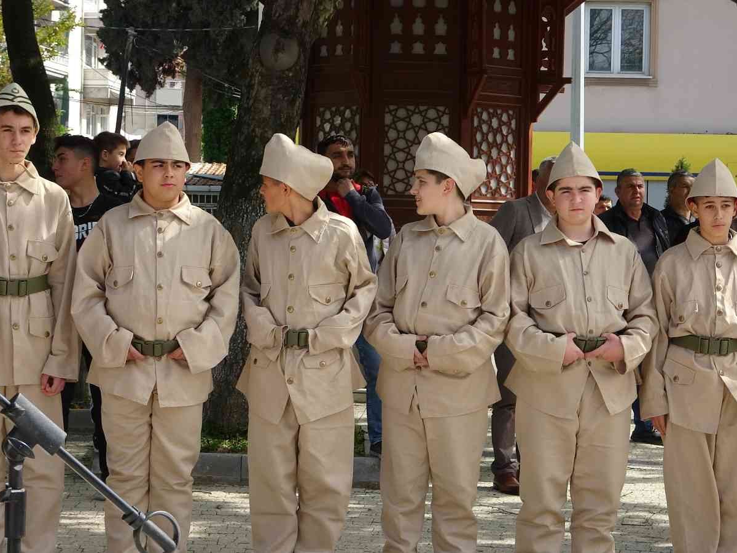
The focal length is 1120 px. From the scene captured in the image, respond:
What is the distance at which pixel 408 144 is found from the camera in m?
9.50

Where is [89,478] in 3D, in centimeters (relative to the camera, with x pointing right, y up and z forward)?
(-80, -58, 324)

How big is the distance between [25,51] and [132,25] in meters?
21.8

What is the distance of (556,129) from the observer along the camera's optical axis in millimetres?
23386

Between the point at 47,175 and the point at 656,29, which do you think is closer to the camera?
the point at 47,175

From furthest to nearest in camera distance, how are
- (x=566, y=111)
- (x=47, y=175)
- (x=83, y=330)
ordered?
(x=566, y=111) → (x=47, y=175) → (x=83, y=330)

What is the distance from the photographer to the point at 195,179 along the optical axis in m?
24.8

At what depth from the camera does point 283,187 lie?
538 cm

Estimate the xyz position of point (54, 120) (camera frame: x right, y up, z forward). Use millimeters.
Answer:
(-2615, 1299, 9400)

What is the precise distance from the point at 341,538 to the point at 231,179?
108 inches

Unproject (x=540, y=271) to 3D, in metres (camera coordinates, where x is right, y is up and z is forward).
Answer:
(0.81, 0.02, 5.30)

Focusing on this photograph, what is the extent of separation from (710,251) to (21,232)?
3233 millimetres

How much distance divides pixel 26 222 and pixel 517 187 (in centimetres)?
566

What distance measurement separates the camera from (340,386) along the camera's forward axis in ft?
17.5

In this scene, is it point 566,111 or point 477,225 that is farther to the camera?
point 566,111

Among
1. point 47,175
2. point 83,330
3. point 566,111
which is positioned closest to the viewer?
point 83,330

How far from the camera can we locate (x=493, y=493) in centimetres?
706

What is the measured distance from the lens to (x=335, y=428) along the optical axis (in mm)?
5326

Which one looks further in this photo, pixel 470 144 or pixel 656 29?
pixel 656 29

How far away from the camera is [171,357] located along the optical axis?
5.15m

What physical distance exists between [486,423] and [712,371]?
109cm

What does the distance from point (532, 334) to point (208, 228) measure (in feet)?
5.27

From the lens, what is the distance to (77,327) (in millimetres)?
5122
